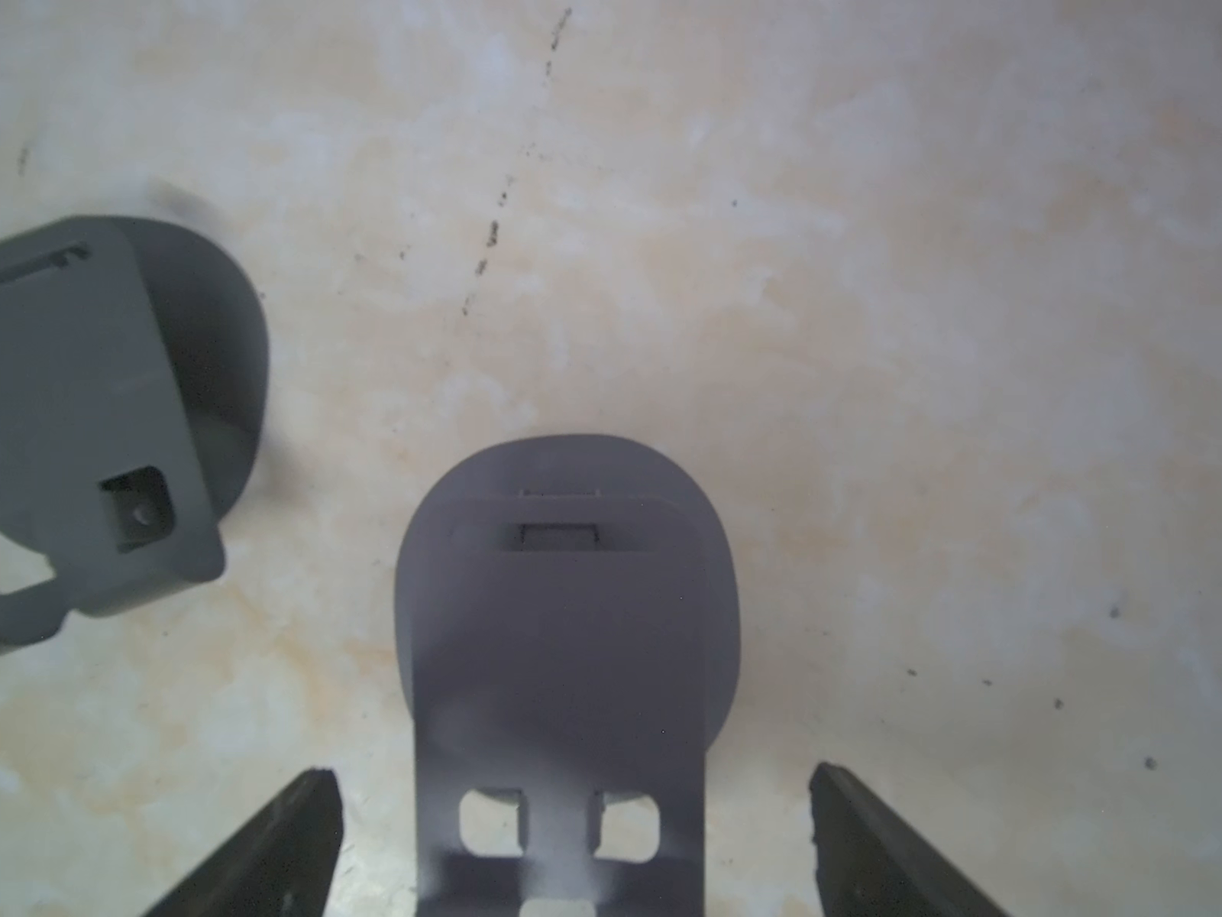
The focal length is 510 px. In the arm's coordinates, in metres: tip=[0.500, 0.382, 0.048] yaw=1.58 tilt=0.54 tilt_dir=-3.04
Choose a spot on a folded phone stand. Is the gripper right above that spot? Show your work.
Folded phone stand: pixel (562, 636)
Spot straight below the gripper: (582, 762)
Offset right in the picture ≈ -0.004 m
Offset up in the picture ≈ 0.023 m
Picture right, in the arm's axes = (cos(yaw), sin(yaw)) = (cos(1.58), sin(1.58)) = (-0.009, 1.000)
Picture up, in the arm's axes = (-sin(yaw), cos(yaw)) = (-1.000, -0.009)
Move = offset right · picture right + offset up · picture up = -0.004 · (-0.009, 1.000) + 0.023 · (-1.000, -0.009) = (-0.023, -0.004) m
Goal = tip + move = (0.500, 0.382) + (-0.023, -0.004) = (0.477, 0.378) m
Length of the move = √((-0.023)² + (-0.004)²) = 0.023 m
Lined up (within 0.02 m)? 0.023 ≥ 0.02, so no
